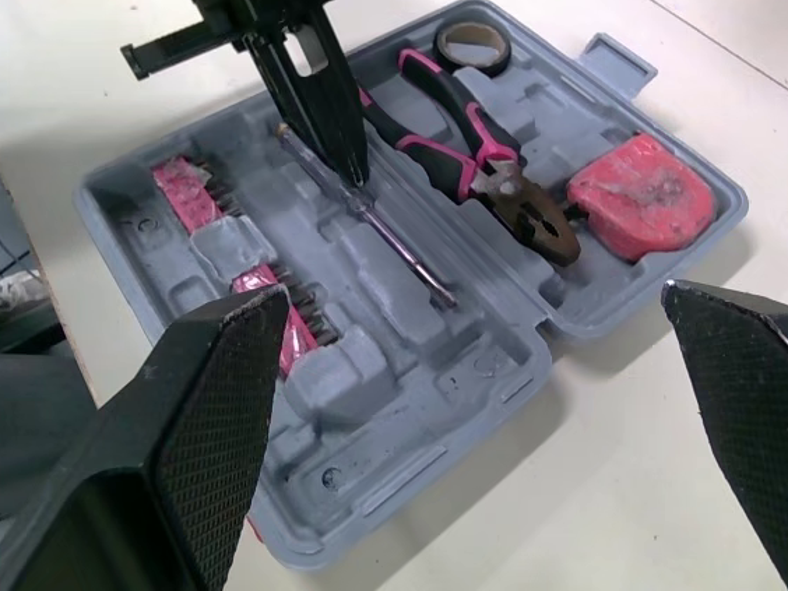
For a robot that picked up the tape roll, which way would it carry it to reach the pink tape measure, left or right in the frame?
right
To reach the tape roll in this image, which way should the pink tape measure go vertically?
up
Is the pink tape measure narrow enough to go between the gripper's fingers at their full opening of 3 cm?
No
